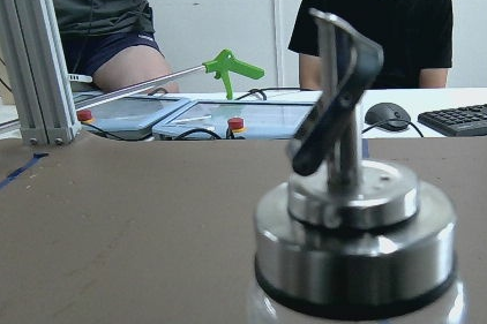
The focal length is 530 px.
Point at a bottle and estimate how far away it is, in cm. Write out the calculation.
Position in the image: (357, 302)
Edge pixels: (256, 250), (452, 250)
Apparent size = 452 - 256 = 196 px
Real size: about 4.6 cm
Distance from the camera = focal length * real size / apparent size = 530 * 4.6 / 196 = 12.4 cm
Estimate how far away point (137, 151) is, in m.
0.673
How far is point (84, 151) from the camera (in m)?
0.670
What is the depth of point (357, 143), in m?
0.124
